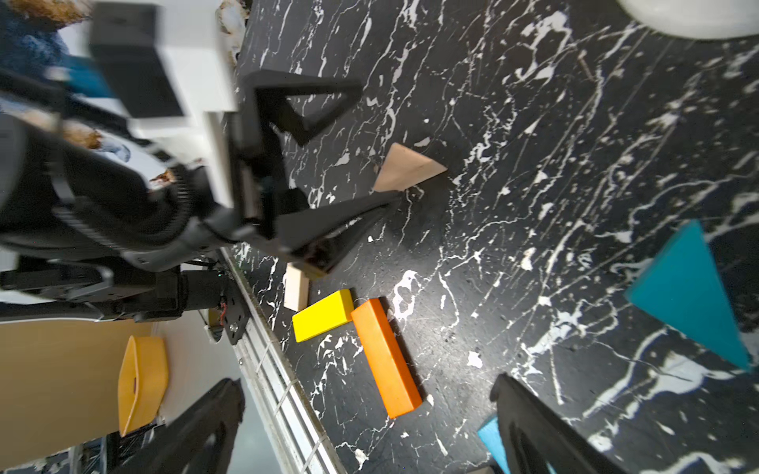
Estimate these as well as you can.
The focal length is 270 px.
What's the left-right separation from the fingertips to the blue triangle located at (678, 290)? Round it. 13cm to the right
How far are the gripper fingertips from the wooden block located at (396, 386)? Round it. Approx. 14cm
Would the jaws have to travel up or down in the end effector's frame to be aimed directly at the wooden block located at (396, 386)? Down
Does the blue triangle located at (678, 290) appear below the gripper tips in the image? No
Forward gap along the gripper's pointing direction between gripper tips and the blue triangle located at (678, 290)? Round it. Approx. 3cm
